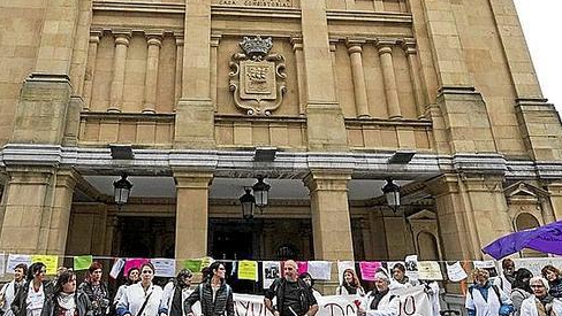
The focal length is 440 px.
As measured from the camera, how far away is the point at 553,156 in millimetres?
15143

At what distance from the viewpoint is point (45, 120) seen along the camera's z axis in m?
11.8

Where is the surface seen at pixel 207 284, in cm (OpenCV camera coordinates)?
(-123, 205, 735)

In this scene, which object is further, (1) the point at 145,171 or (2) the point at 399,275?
(1) the point at 145,171

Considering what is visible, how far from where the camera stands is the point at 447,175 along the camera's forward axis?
1413cm

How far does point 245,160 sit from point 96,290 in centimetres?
612

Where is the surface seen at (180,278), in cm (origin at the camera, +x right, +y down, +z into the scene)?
(-199, 233, 865)

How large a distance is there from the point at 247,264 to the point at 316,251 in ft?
9.52

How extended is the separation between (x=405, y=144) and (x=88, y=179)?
1005 centimetres

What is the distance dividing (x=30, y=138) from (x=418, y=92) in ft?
41.2

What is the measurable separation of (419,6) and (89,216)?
1417 cm

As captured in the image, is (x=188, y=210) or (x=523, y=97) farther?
(x=523, y=97)

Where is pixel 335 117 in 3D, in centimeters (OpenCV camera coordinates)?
(163, -129, 1388)

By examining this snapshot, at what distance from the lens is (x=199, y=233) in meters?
12.1

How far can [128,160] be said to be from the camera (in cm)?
1218

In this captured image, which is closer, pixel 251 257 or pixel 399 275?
pixel 399 275

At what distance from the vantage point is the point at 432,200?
1714 centimetres

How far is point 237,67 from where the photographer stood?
14.4m

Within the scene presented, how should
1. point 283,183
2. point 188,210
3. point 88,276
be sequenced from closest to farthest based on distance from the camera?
point 88,276 → point 188,210 → point 283,183

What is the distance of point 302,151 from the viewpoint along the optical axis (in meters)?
13.4

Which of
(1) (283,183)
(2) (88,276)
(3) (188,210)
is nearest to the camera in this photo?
(2) (88,276)

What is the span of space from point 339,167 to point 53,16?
403 inches

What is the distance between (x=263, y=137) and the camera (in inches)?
533
